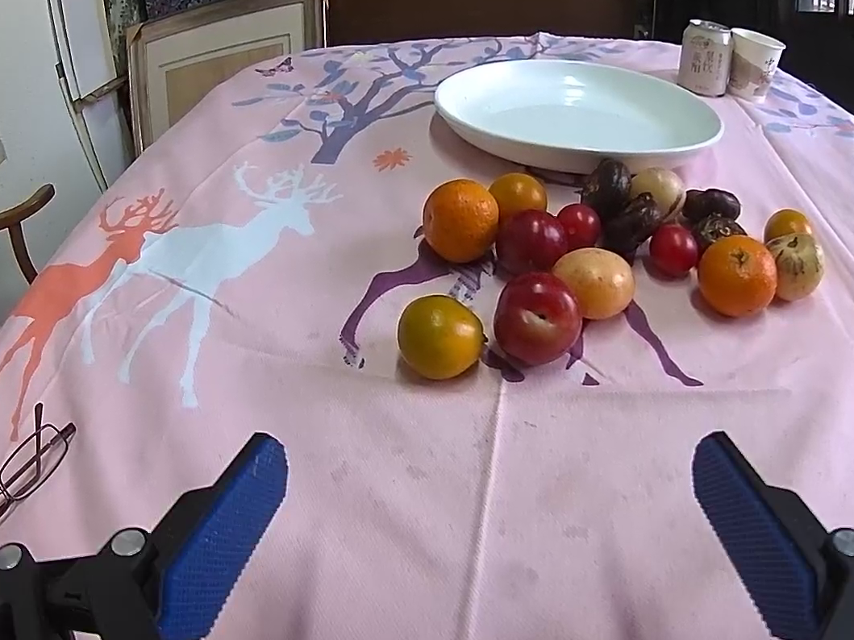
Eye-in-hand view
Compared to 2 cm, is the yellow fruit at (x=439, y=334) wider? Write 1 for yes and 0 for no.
1
